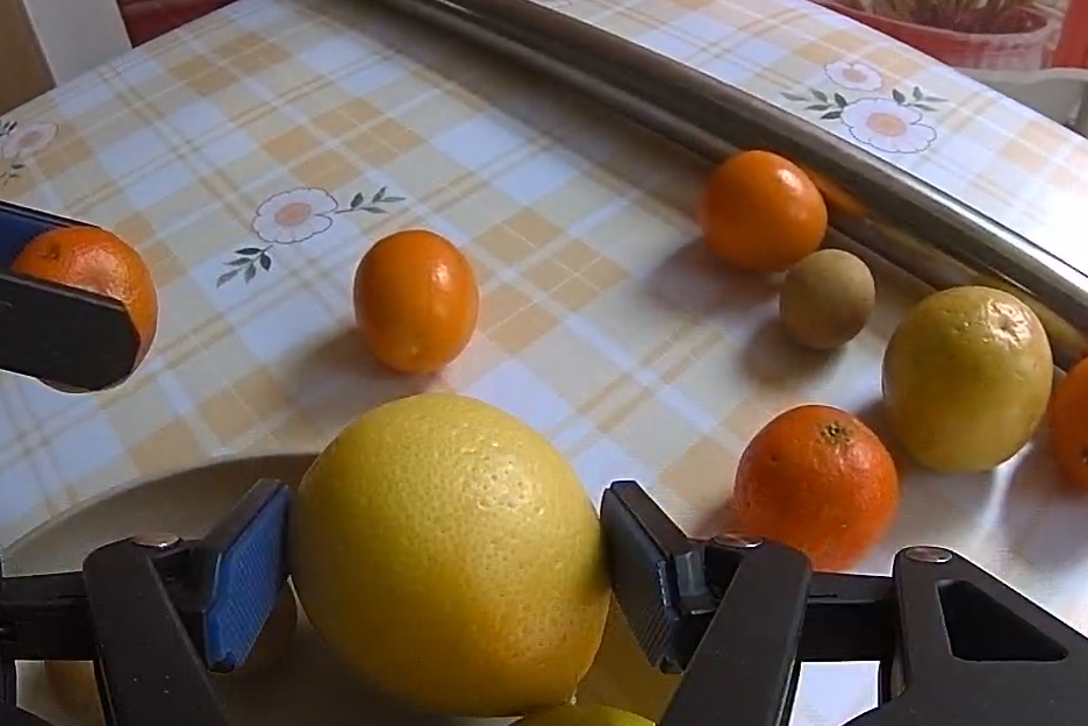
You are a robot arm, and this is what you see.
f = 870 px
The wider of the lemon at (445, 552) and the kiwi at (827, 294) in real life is the lemon.
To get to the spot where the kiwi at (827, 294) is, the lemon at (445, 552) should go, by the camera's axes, 0.10 m right, 0.04 m up and 0.10 m forward.
